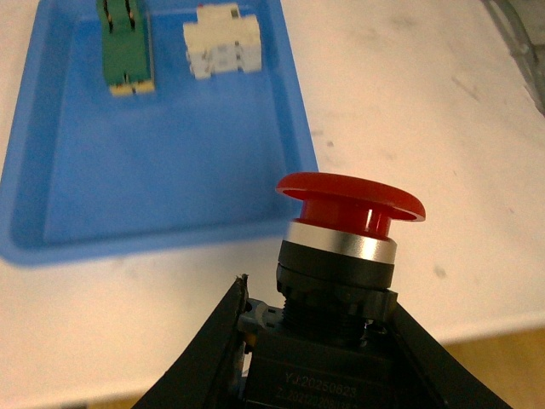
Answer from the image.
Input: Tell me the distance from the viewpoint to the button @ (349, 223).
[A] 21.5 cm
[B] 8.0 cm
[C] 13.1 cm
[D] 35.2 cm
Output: B
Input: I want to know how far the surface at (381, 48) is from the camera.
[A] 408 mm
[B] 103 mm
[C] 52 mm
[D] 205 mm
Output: A
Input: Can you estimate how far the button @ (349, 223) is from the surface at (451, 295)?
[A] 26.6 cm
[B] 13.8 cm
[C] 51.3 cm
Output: A
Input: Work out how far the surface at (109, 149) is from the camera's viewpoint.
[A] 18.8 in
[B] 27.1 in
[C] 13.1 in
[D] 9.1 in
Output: C
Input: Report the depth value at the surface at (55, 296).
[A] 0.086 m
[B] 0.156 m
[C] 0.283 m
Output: C
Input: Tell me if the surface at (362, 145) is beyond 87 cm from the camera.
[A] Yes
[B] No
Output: B
